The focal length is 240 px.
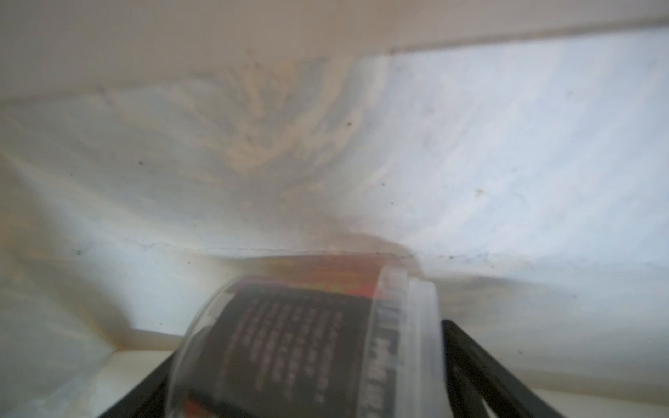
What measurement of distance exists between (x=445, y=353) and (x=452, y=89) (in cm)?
8.2

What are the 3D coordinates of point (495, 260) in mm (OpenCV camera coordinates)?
(58, 17, 88)

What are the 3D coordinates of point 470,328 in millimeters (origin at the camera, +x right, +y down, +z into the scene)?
(62, 51, 111)

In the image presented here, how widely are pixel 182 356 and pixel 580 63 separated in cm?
12.0

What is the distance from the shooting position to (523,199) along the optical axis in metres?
0.069

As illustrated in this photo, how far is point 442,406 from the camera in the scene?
0.066 meters

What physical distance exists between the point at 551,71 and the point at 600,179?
0.031 m

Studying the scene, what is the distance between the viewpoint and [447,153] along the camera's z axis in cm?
6.5

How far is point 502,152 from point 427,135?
19mm

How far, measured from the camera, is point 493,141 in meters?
0.060

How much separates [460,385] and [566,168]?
0.072 meters

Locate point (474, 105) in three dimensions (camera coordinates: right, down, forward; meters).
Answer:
(0.033, -0.023, 0.057)

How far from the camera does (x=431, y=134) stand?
0.206ft

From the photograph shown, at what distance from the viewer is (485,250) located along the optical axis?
0.086 metres

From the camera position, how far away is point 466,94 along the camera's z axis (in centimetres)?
5.6

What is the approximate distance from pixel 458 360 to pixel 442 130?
0.070 m

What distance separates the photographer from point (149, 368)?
0.465ft

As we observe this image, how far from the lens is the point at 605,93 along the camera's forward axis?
53mm
